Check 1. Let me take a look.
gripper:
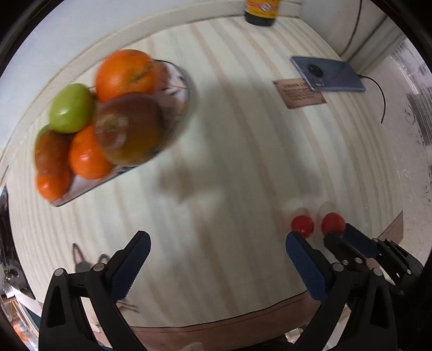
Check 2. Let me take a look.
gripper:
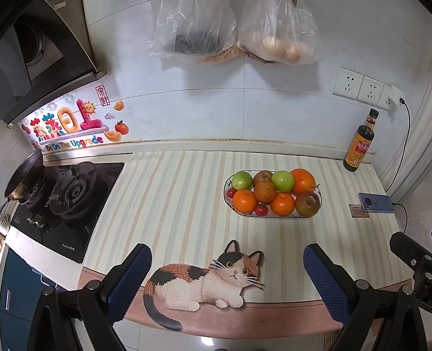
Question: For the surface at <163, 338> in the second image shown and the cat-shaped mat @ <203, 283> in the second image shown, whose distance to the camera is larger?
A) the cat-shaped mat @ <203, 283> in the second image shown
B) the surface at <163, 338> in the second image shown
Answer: B

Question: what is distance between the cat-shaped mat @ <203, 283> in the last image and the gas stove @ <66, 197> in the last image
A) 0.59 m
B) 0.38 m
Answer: A

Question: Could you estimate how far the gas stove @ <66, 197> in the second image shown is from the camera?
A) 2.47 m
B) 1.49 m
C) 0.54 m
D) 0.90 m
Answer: C

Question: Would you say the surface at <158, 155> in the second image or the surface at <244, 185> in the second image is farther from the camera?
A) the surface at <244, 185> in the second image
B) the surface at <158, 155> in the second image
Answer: B

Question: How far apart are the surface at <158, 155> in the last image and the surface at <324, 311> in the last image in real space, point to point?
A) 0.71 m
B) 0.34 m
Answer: A

